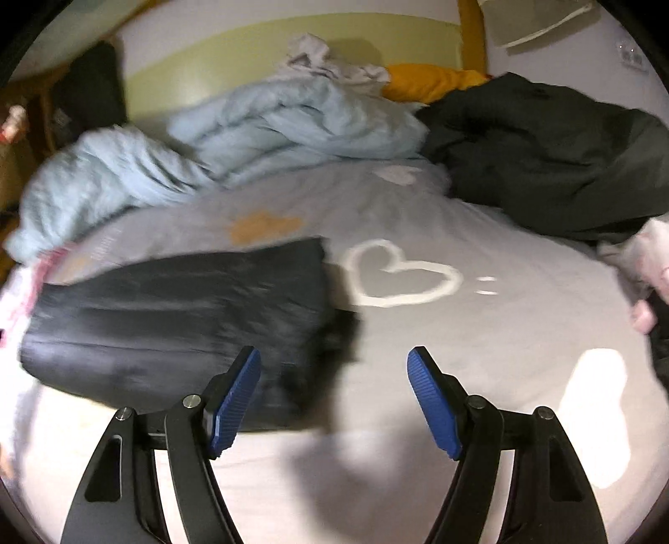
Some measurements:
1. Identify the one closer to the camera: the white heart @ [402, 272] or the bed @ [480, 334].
The bed.
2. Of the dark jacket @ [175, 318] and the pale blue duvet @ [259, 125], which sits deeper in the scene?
The pale blue duvet.
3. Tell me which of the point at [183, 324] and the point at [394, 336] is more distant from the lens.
The point at [394, 336].
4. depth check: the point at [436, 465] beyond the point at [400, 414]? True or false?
False.
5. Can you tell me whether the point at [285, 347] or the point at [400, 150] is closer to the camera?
The point at [285, 347].
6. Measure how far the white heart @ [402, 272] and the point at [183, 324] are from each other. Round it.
23 centimetres.
